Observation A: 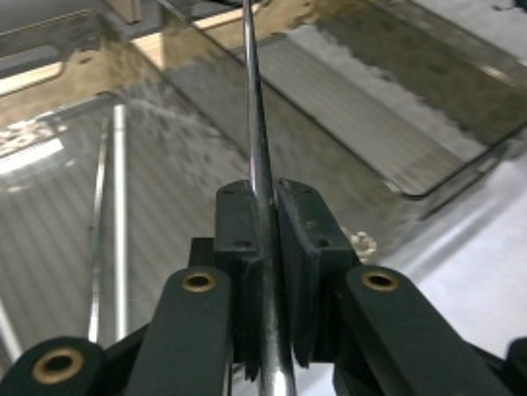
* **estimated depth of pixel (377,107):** 38.7 cm
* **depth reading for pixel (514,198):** 33.7 cm
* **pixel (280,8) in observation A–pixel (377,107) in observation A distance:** 14.7 cm
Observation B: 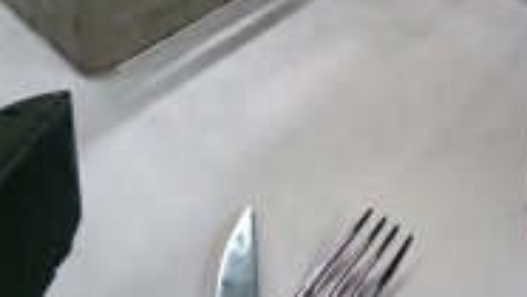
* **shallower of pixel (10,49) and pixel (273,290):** pixel (273,290)
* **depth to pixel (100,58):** 25.2 cm
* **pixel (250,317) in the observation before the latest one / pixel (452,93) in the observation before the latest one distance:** 31.4 cm
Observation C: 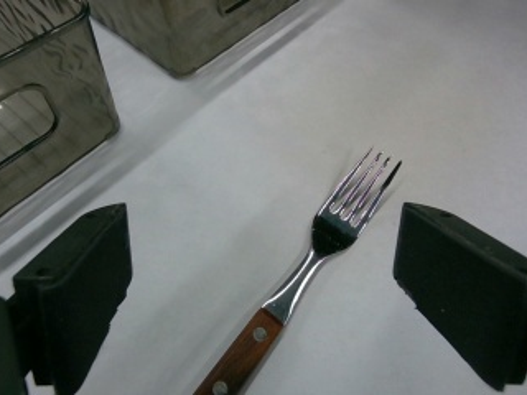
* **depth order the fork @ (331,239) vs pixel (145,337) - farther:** the fork @ (331,239)
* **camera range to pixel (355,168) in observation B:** 25.6 cm
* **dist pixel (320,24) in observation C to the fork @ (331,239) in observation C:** 18.0 cm
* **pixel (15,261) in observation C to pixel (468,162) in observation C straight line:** 25.6 cm
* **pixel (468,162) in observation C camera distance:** 22.6 cm
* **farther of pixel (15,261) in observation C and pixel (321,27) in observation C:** pixel (321,27) in observation C
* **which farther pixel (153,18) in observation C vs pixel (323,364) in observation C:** pixel (153,18) in observation C
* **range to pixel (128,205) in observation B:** 22.7 cm
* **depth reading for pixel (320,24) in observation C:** 27.7 cm
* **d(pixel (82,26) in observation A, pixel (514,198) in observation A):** 35.4 cm
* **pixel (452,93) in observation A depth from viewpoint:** 33.5 cm
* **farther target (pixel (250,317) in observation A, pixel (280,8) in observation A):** pixel (280,8) in observation A
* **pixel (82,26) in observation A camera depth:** 29.8 cm
